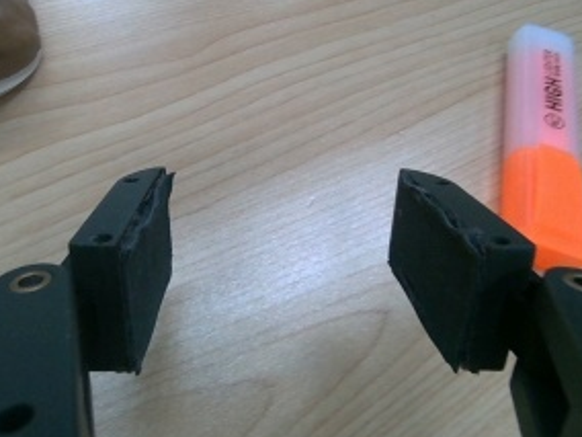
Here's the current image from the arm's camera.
Camera-to-marker at column 548, row 148 range?
About 16.1 cm.
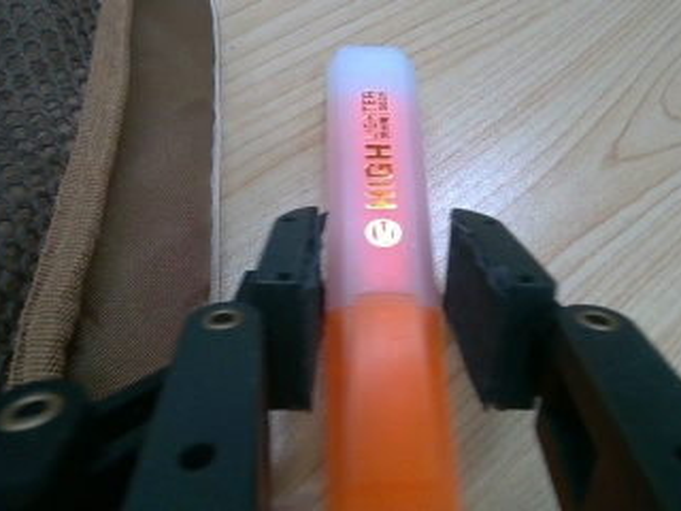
Camera-to-brown pencil case at column 62, row 192 range?
About 8.6 cm.
